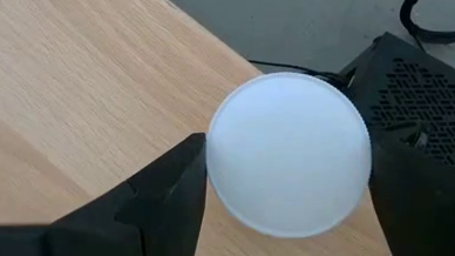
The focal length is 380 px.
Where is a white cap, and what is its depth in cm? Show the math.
Location: (289, 145)
Edge pixels: (289, 73), (289, 236)
Size in pixels = 236 - 73 = 163 px
True size ~ 4.4 cm
Distance = focal length * true size / size in pixels = 380 * 4.4 / 163 = 10.3 cm
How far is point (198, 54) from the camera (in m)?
0.177
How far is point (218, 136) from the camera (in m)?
0.105
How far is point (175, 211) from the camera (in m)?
0.074
